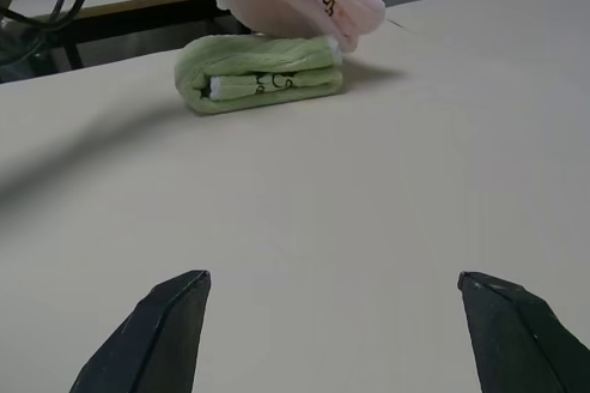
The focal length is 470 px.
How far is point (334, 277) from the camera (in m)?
0.28
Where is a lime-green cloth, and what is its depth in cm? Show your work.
Location: (224, 73)
Edge pixels: (175, 74), (341, 74)
Span in the image = 341 - 175 = 166 px
Real span ≈ 17.6 cm
Depth = focal length × real span / span in the image = 470 × 17.6 / 166 = 49.8 cm
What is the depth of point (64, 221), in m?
0.35
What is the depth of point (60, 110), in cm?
52.9
